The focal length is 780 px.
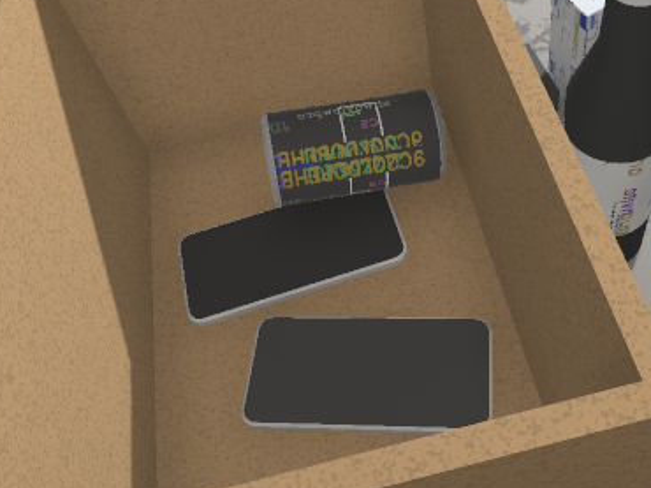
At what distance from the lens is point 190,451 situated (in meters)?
0.497

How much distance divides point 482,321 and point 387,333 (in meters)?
0.061

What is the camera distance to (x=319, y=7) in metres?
0.544

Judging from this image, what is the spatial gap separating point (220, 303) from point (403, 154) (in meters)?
0.160

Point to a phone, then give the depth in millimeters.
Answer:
(370, 374), 492 millimeters

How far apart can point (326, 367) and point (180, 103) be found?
238mm

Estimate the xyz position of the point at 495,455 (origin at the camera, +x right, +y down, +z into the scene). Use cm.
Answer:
(5.3, 6.5, 24.3)

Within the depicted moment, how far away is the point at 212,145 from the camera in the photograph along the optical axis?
0.633 meters

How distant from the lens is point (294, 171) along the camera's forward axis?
51.9cm

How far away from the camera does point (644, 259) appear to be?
0.508 metres

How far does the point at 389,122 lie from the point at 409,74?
0.108 meters

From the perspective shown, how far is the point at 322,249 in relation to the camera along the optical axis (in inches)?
21.61

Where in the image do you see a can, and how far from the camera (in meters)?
(354, 147), 0.517 meters

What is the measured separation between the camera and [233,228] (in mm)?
574

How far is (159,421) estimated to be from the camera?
0.512m

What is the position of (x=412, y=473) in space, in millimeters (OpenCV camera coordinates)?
(27, 71, 245)
